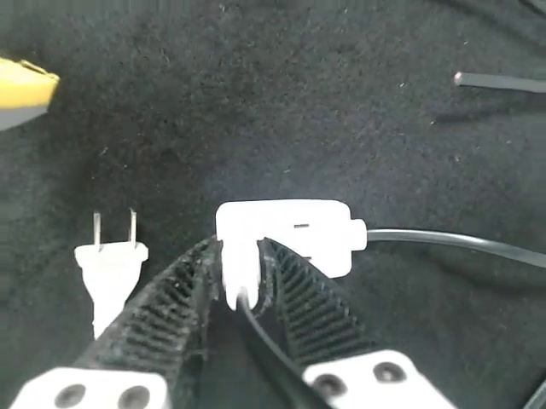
**Could you estimate how far the spot at pixel (295, 240) is from the camera? Use a full sentence.**
The spot at pixel (295, 240) is at a depth of 0.143m.

**Am I right that the spot at pixel (181, 163) is closer to the camera than the white plug seen at (241, 274), or not? Return a boolean.**
false

**Estimate the distance from the camera to the spot at pixel (462, 349). Use a full sentence.**
The spot at pixel (462, 349) has a depth from the camera of 0.165m.

**Could you estimate how far the spot at pixel (92, 48) is from the camera? Use a full sentence.**
Relative to the camera, the spot at pixel (92, 48) sits at a depth of 0.152m.

**What depth would a depth sensor at the camera report for the spot at pixel (212, 150)? Use a full sentence.**
The camera sees the spot at pixel (212, 150) at a depth of 0.156m.

**What depth does the camera see the spot at pixel (460, 348) at? Use a full sentence.**
The depth of the spot at pixel (460, 348) is 0.165m.

**Camera-to-spot at pixel (216, 316) range? Use a full sentence.**
The spot at pixel (216, 316) sits 0.157m from the camera.

**If you measured straight from the spot at pixel (181, 163) to the white plug seen at (241, 274) with a ruler, what would you get? Use a full sentence.**
The straight-line distance between the spot at pixel (181, 163) and the white plug seen at (241, 274) is 0.055m.

